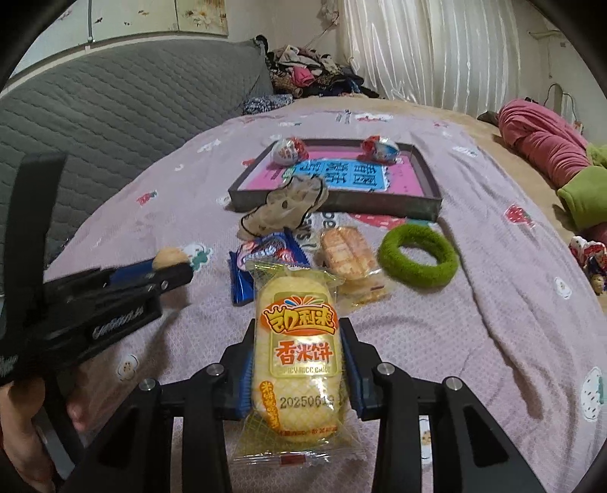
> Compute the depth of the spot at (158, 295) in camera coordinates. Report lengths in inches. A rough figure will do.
The spot at (158, 295) has a depth from the camera of 4 inches.
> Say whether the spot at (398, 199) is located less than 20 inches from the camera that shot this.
Yes.
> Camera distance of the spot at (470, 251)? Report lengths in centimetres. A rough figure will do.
Looking through the camera, the spot at (470, 251) is about 21 centimetres away.
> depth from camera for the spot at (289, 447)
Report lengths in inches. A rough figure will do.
The range from the camera to the spot at (289, 447) is 3 inches.
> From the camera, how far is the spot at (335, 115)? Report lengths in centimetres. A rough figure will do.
From where the picture was taken, the spot at (335, 115) is about 71 centimetres away.
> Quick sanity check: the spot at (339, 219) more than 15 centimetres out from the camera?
Yes.
